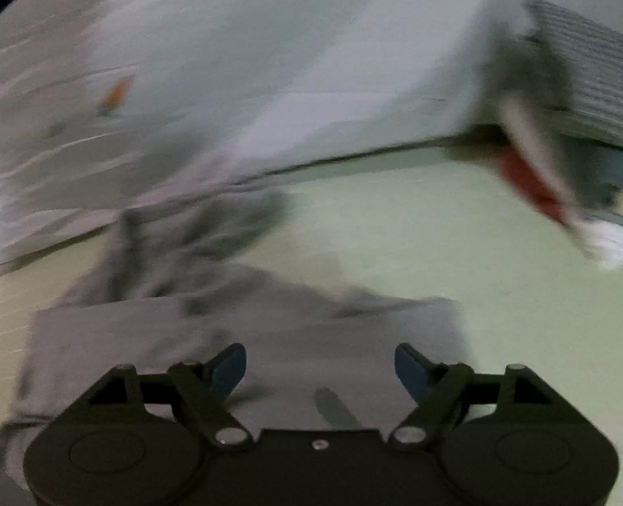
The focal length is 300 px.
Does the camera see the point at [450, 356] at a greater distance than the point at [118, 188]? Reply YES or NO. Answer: NO
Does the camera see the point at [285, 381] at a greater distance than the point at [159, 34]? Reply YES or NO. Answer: NO
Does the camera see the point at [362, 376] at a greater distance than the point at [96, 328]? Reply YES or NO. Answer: NO
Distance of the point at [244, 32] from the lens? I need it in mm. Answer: 293
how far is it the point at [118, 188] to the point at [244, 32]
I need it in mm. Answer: 294
